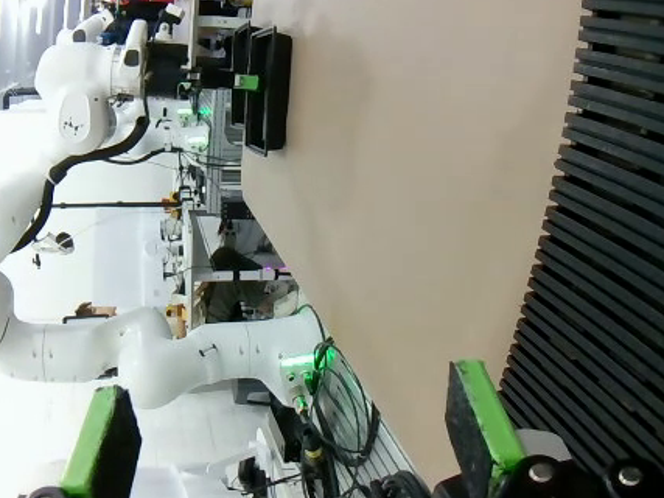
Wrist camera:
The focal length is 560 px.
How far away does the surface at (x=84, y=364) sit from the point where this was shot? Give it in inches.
38.5 inches
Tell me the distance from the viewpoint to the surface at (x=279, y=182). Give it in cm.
83.5 centimeters
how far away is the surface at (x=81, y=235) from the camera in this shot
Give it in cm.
266.4 centimeters
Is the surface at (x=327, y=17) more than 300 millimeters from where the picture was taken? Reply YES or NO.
YES
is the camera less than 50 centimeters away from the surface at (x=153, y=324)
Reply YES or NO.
NO
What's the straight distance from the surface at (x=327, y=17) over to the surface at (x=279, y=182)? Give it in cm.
28.2 centimeters
